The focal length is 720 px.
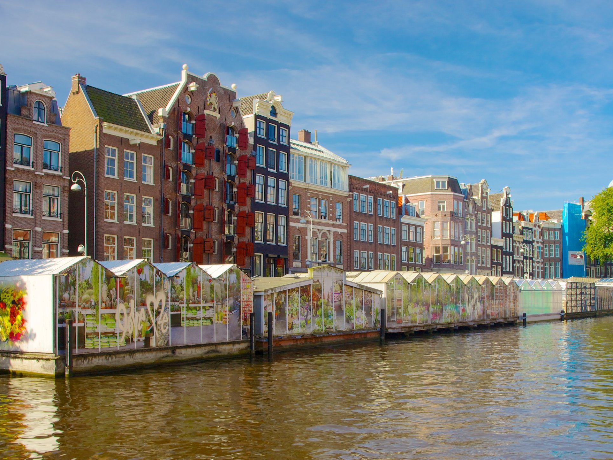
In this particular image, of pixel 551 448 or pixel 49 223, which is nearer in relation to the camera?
pixel 551 448

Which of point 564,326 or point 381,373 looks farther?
point 564,326

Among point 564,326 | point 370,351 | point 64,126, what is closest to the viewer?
point 370,351

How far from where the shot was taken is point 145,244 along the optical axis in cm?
5773

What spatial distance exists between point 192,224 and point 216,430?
1611 inches

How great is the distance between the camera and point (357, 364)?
124 feet

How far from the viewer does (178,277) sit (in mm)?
38005

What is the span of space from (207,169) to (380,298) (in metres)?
19.8

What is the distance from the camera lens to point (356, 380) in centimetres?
3191

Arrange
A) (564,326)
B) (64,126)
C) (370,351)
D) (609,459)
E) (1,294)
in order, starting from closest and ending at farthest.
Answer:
(609,459) → (1,294) → (370,351) → (64,126) → (564,326)

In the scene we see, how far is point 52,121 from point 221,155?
1732cm

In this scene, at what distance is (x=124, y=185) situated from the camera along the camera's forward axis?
55.8m

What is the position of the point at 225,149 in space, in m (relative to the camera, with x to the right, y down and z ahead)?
(-7.27, -7.30, 65.41)

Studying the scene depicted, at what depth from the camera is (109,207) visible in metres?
54.6

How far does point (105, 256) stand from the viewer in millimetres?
53267

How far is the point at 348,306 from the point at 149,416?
94.3 feet

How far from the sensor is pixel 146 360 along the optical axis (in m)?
35.1

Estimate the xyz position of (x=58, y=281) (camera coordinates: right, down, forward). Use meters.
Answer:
(-10.76, 2.25, 31.48)

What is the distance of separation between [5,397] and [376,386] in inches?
568

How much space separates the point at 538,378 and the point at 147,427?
19005 mm

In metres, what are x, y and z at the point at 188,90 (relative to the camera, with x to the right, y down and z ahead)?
(-9.99, -11.87, 61.62)

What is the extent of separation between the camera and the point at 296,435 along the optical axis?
20.9 meters

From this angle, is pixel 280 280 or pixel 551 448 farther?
pixel 280 280
